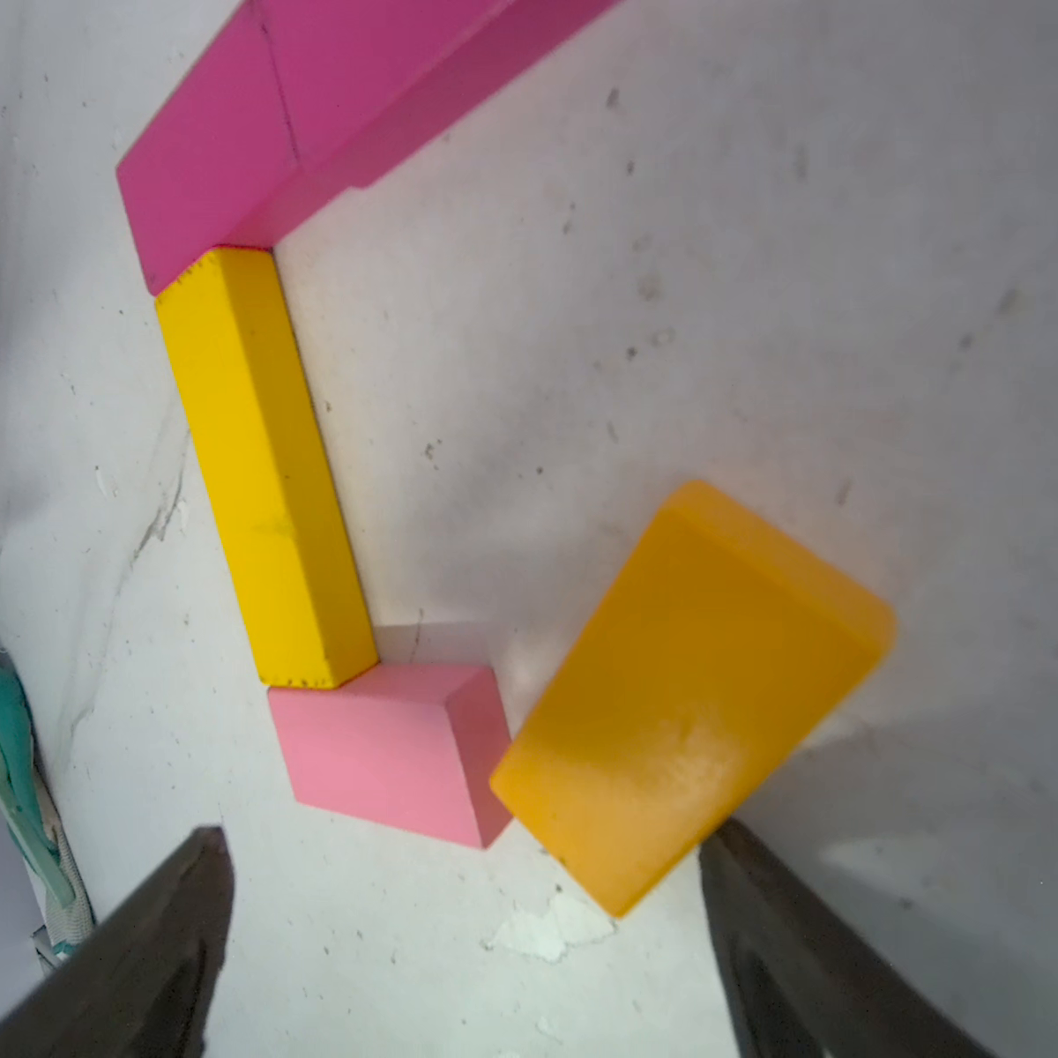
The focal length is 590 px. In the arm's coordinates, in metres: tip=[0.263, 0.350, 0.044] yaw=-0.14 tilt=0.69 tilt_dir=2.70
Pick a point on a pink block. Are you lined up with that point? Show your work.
Pink block: at (394, 760)
Spot straight below the gripper: (514, 804)
Error right in the image ≈ -0.029 m
Error up in the image ≈ -0.004 m
Image right, in the arm's axes = (cos(yaw), sin(yaw)) = (cos(-0.14), sin(-0.14)) = (0.990, -0.140)
Image up, in the arm's axes = (-sin(yaw), cos(yaw)) = (0.140, 0.990)
Move = error right × image right + error up × image up = -0.029 × (0.990, -0.140) + (-0.004) × (0.140, 0.990) = (-0.029, 0.000) m
Goal = tip + move = (0.263, 0.350) + (-0.029, 0.000) = (0.234, 0.350) m
Length of the move = √((-0.029)² + 0.000²) = 0.029 m
Lined up (within 0.02 m)? 0.029 ≥ 0.02, so no
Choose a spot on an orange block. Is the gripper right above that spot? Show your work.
Orange block: at (694, 698)
Spot straight below the gripper: (514, 804)
Error right in the image ≈ 0.028 m
Error up in the image ≈ 0.030 m
Image right, in the arm's axes = (cos(yaw), sin(yaw)) = (cos(-0.14), sin(-0.14)) = (0.990, -0.140)
Image up, in the arm's axes = (-sin(yaw), cos(yaw)) = (0.140, 0.990)
Move = error right × image right + error up × image up = 0.028 × (0.990, -0.140) + 0.030 × (0.140, 0.990) = (0.032, 0.026) m
Goal = tip + move = (0.263, 0.350) + (0.032, 0.026) = (0.295, 0.376) m
Length of the move = √(0.032² + 0.026²) = 0.041 m
Lined up (within 0.02 m)? 0.041 ≥ 0.02, so no
